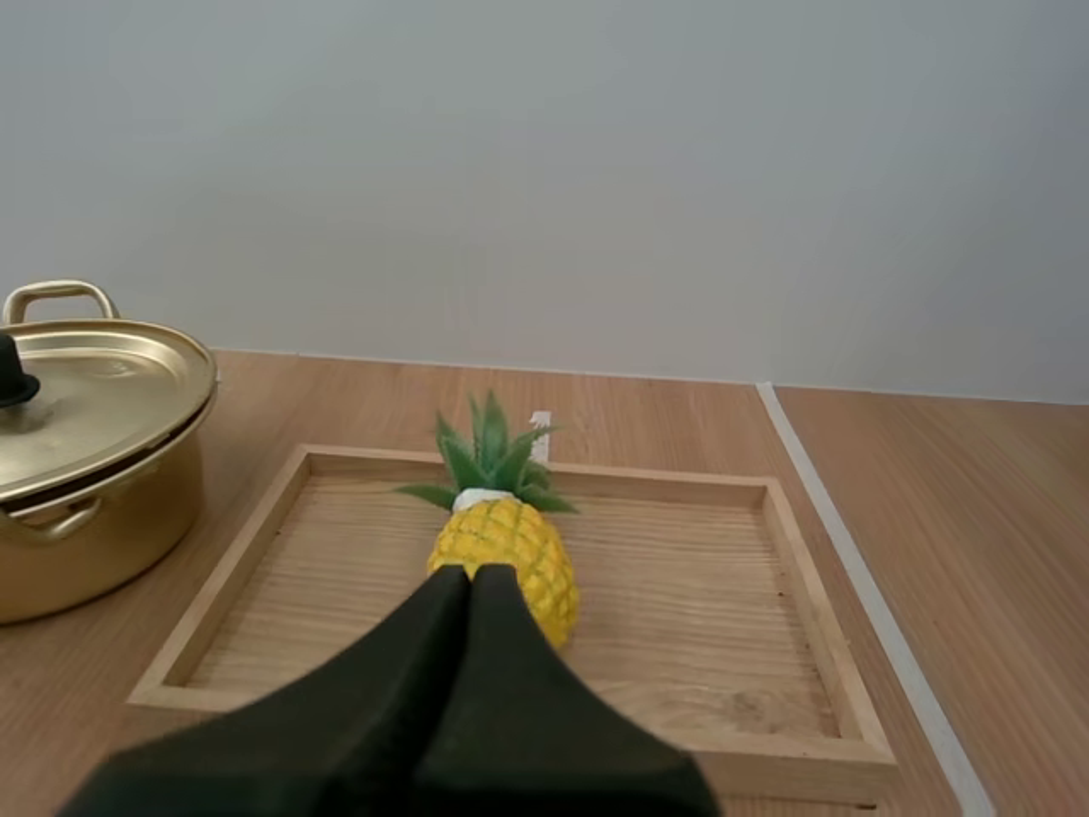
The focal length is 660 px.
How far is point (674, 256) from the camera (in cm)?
44.5
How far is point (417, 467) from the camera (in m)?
0.350
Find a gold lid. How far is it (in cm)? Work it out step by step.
Pixel: (123, 382)
Opposite edges: (38, 391), (211, 391)
Apparent span = 211 - 38 = 173 px
Physical span ≈ 7.4 cm
Depth = focal length × physical span / apparent span = 660 × 7.4 / 173 = 28.2 cm
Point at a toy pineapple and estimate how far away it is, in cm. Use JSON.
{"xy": [497, 497], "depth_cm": 27.4}
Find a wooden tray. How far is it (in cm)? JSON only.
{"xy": [708, 634], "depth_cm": 27.9}
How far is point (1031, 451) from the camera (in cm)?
43.2
